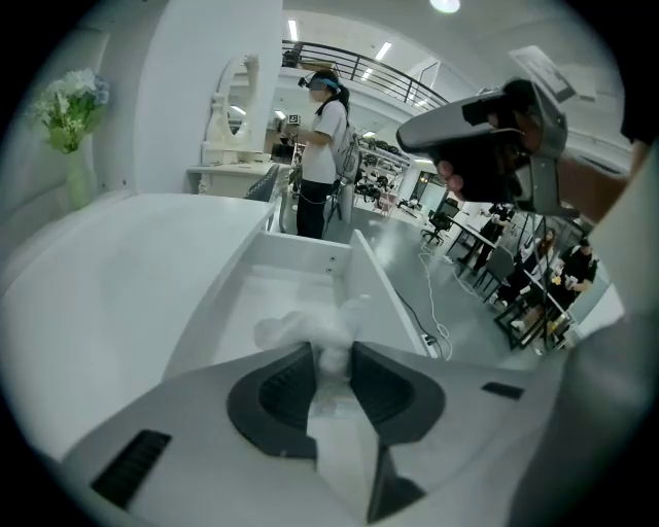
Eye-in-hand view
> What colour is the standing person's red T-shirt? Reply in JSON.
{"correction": "The T-shirt is not red", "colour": "white"}
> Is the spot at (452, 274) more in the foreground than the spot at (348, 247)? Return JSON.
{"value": false}
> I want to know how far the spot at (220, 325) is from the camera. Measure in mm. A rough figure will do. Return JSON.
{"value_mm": 194}
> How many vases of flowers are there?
There is one vase of flowers.
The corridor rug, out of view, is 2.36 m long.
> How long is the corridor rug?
It's 2.36 m long.
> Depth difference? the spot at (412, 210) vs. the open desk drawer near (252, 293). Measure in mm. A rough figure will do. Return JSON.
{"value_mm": 4623}
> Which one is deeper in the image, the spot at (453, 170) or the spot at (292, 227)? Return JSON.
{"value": "spot at (292, 227)"}
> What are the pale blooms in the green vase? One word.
Flowers
